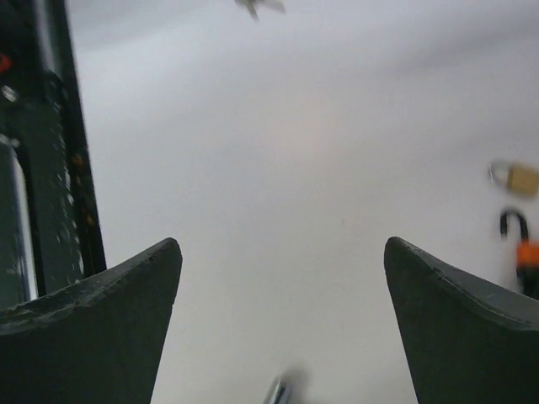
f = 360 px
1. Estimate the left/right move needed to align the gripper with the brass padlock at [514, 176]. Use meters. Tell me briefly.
Approximately 0.28 metres right.
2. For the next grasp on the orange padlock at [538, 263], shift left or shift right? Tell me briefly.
right
